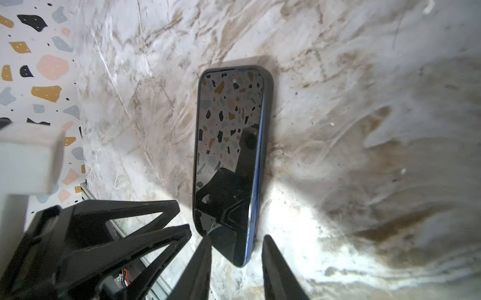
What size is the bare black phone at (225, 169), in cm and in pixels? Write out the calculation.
True size ~ 14.9 cm
Edge pixels: (215, 248), (238, 67)
Size in the image = sqrt((238 - 215)**2 + (248 - 67)**2) = 182 px
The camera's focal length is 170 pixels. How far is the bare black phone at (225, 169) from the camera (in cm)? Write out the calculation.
Depth = focal length * true size / size in the image = 170 * 14.9 / 182 = 13.9 cm
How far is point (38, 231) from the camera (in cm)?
12.2
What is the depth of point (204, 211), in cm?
16.4
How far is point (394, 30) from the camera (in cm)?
8.1
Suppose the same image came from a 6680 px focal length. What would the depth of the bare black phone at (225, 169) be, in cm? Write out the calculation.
Depth = focal length * true size / size in the image = 6680 * 14.9 / 182 = 546.9 cm
